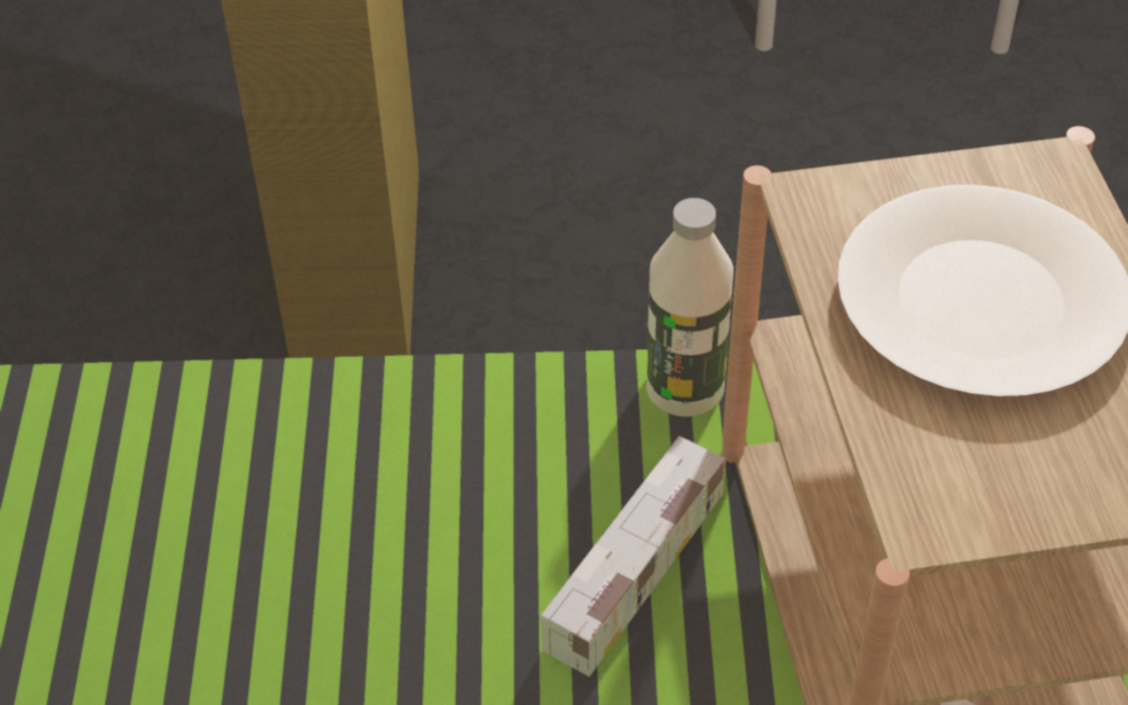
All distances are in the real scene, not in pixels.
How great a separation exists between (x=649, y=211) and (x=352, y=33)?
75.3 cm

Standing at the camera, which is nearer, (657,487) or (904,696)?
(904,696)

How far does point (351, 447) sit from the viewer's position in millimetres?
1412

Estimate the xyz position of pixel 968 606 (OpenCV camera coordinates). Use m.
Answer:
(0.249, 0.157, 1.132)

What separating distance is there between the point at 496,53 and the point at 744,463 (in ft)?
5.572

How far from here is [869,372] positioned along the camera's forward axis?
107.3 cm

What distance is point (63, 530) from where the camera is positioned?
1363 millimetres

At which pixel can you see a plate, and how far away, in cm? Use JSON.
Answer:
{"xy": [984, 290], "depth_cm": 111.0}

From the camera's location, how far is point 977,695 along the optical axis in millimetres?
1096

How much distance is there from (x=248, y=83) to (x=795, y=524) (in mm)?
1047

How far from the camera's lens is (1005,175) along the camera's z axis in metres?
1.183

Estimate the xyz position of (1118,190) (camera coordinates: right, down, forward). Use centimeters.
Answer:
(82.8, -24.1, 273.7)

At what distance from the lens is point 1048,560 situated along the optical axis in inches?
45.45

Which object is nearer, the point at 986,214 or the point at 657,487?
the point at 986,214

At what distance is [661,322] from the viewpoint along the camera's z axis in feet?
4.466

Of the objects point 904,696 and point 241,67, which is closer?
point 904,696

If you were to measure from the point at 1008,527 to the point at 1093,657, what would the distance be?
0.160 meters

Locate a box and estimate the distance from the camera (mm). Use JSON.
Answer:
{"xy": [632, 556], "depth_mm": 1286}

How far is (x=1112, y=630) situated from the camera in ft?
3.672
